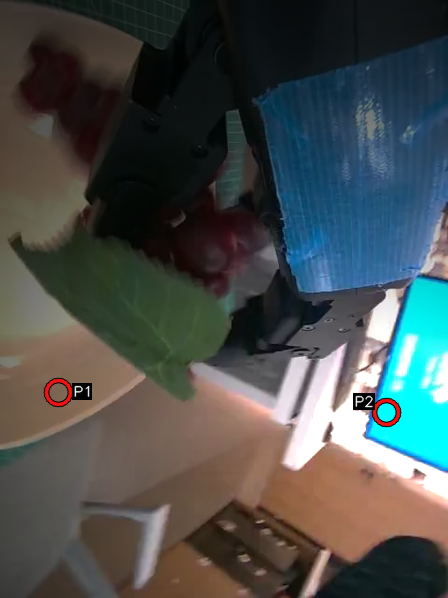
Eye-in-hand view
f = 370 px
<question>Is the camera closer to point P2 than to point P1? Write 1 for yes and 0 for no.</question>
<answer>0</answer>
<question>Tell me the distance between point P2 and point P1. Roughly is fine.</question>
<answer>Straight line: 123 centimetres.</answer>
